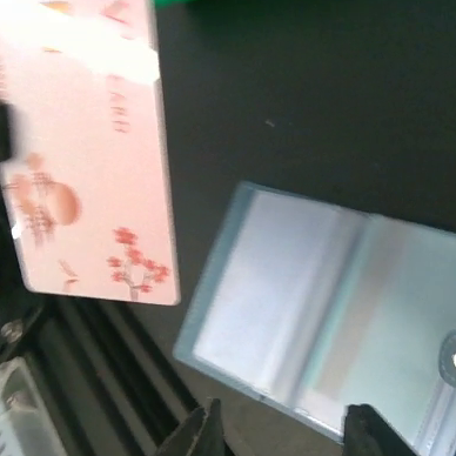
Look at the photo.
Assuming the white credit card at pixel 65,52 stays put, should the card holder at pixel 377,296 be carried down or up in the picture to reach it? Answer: up
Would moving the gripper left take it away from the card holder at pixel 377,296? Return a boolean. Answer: true
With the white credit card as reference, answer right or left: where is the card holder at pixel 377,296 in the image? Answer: right
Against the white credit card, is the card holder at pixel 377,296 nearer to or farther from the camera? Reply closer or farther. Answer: farther
